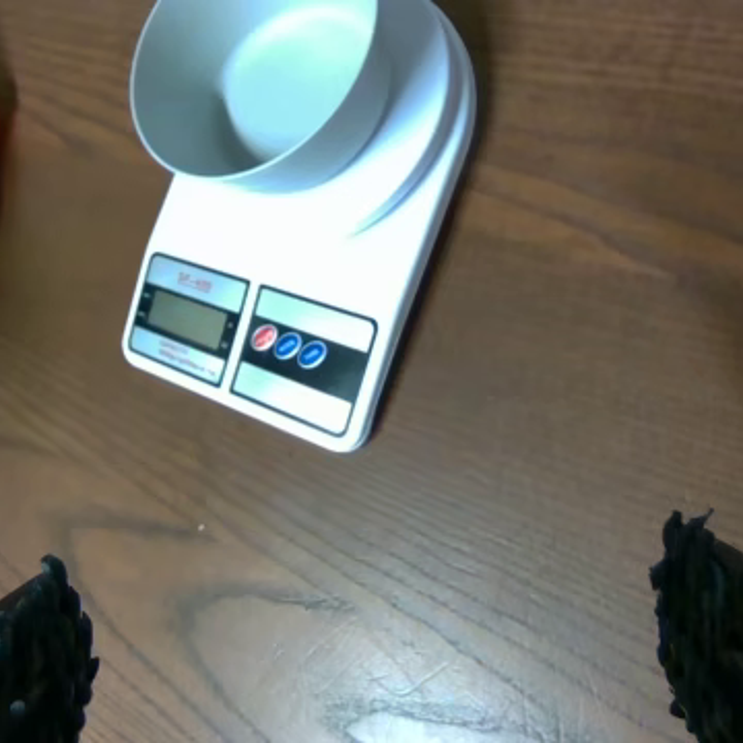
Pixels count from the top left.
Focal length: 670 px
[request] Gripper aimed at the red button, within 3 cm?
[reply] nope
[request] The gripper needs to line up with the white scale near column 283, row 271; what side-to-side move does that take? In cm, please. Digits only. Positive means left.
[reply] 3.2
